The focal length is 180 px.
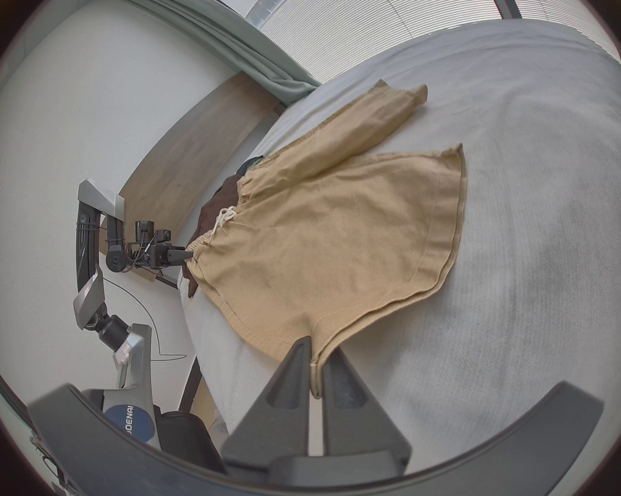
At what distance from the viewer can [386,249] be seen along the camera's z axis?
13.9cm

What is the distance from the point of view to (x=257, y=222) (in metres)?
0.311

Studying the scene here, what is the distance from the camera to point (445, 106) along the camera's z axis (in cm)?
15.6

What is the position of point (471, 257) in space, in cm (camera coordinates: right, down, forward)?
(10.5, 0.6, 9.2)

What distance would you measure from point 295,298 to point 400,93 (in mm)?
312

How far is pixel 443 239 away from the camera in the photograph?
108mm

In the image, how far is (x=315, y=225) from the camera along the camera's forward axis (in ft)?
0.693

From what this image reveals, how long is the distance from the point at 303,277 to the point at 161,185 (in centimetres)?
102.0

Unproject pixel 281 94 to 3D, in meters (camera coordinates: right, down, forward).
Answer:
(-0.210, -1.070, 1.007)

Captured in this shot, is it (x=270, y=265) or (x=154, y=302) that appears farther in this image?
(x=154, y=302)

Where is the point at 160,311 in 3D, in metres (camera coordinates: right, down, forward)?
(-0.851, 0.364, 0.803)

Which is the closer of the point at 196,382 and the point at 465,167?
the point at 465,167

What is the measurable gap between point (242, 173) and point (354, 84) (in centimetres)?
47.9

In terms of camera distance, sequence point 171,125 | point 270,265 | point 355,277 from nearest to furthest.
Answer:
point 355,277 → point 270,265 → point 171,125

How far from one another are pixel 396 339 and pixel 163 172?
115.1 cm

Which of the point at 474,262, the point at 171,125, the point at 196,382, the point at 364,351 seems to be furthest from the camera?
the point at 196,382

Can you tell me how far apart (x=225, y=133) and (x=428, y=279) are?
1.267 metres

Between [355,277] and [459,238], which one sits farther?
[355,277]

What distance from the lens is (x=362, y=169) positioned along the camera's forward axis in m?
0.202

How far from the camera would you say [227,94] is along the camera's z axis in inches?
35.35

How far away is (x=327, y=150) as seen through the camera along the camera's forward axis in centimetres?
24.4

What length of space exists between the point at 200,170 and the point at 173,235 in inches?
15.27

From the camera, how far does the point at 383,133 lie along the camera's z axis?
206 millimetres
